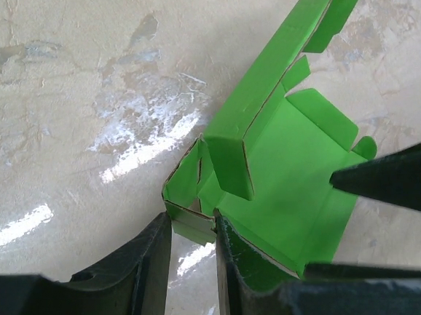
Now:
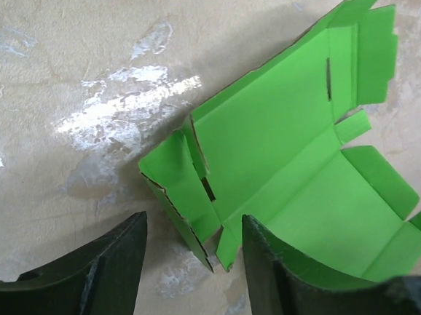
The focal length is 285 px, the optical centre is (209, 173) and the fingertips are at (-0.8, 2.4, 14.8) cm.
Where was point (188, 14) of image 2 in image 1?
[169, 8]
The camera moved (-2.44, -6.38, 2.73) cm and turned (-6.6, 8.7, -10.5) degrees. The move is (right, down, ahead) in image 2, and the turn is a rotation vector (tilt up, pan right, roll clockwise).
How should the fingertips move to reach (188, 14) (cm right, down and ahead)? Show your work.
In image 1: (169, 8)
Lens distortion: small
With the camera's turn undone = (169, 8) rotated by (6.6, -8.7, 10.5) degrees = (156, -54)
Disparity in y = -54 - 14 = -68 px
Pixels from centre = -54 - 173 = -227 px
Depth = (focal length * move down - pixels from centre * move ahead) / disparity = (285 * (-6.38) - (-227) * 2.73) / (-68) = (-1818.3 - (-619.71)) / (-68) = -1198.59 / (-68) = 17.6 cm
Right of the camera ~ -1.3 cm
Down from the camera ~ -10.0 cm
From the fingertips = (right, down, depth) - fingertips = (-1.3, -10.0, 17.6) - (-0.8, 2.4, 14.8) = (-0.5, -12.4, 2.8) cm
Between the fingers? no
